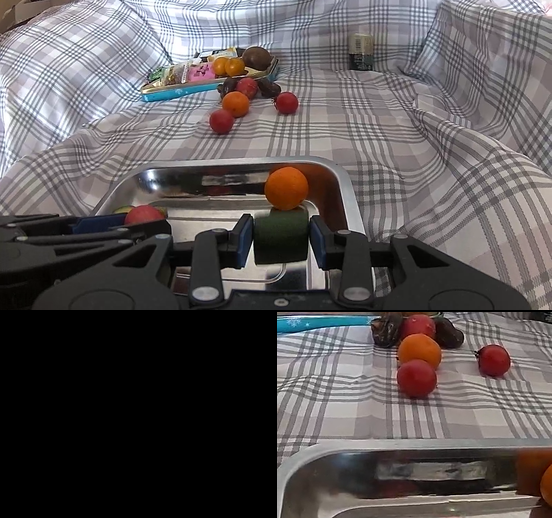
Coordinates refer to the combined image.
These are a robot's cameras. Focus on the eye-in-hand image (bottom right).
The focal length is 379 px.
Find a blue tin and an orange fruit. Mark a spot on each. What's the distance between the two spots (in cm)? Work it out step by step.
Blue tin: pixel (290, 323), depth ~ 41.2 cm
Orange fruit: pixel (420, 351), depth ~ 35.7 cm
Offset in the image plane ~ 17.9 cm
Depth offset = 41.2 - 35.7 = 5.5 cm
Distance = sqrt(offset in the image plane**2 + depth offset**2) = sqrt(17.9**2 + 5.5**2) = 18.7 cm
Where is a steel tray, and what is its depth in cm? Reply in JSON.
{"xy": [285, 493], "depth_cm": 19.8}
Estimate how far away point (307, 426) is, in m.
0.272
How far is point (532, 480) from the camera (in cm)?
27.7
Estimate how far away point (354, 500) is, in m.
0.240
